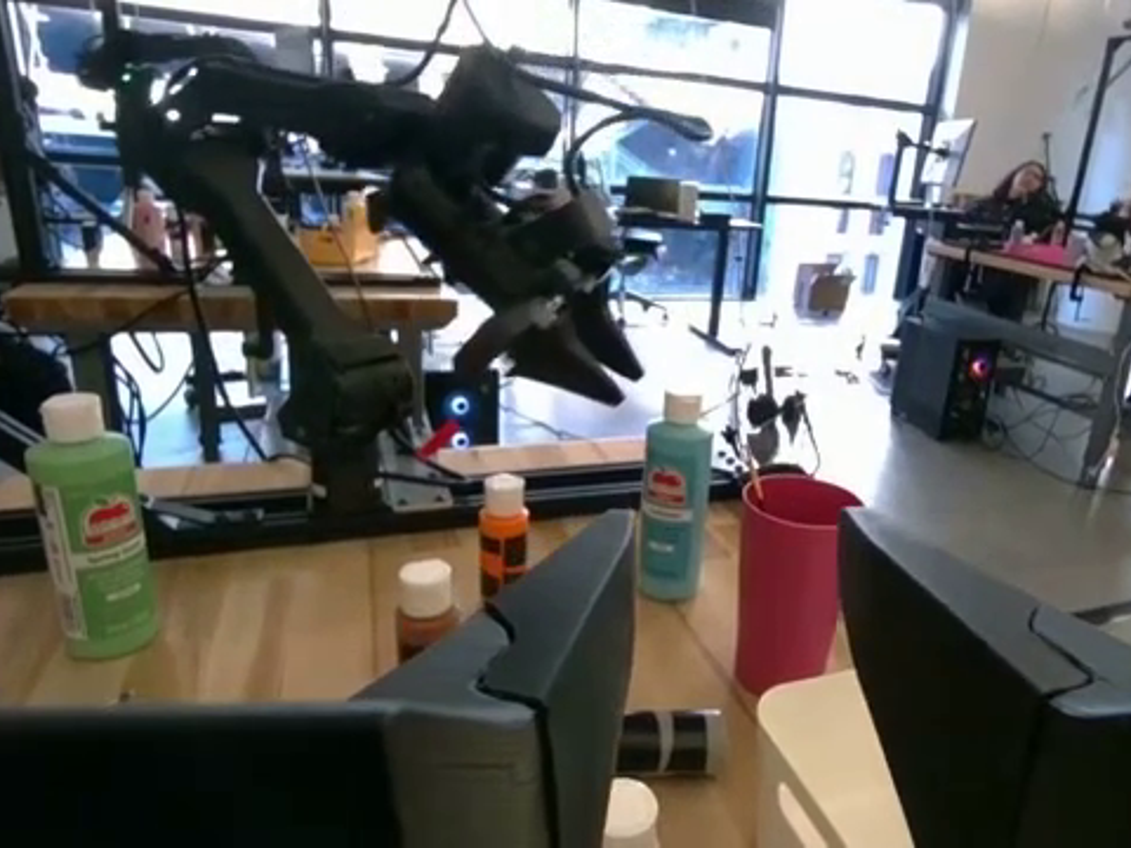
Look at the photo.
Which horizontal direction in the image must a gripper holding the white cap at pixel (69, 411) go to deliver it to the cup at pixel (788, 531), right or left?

right

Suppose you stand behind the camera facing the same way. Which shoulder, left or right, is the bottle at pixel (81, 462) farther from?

right

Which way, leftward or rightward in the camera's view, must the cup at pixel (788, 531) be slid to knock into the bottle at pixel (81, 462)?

leftward

